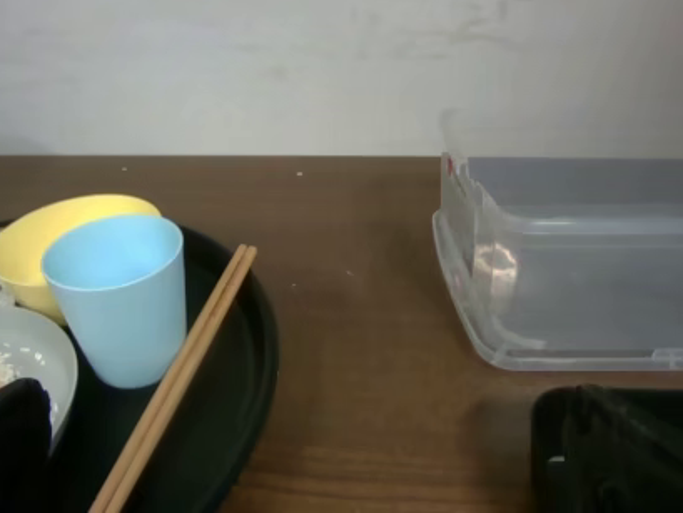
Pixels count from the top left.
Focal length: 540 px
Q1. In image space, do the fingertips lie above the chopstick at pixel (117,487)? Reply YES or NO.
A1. YES

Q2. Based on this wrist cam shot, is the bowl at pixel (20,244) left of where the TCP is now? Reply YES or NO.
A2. YES

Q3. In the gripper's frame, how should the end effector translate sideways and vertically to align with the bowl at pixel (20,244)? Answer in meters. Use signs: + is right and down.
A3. [-0.215, 0.120]

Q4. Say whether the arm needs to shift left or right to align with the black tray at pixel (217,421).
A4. left

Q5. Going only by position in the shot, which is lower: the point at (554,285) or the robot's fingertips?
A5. the robot's fingertips

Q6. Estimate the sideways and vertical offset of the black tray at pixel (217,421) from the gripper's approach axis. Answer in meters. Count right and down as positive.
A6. [-0.049, 0.160]

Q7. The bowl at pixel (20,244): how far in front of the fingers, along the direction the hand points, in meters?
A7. 0.284

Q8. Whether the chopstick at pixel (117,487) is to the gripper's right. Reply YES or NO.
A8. NO

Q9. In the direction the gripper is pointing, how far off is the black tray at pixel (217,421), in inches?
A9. 6.0

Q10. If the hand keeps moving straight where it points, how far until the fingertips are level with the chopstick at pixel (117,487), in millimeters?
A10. 107

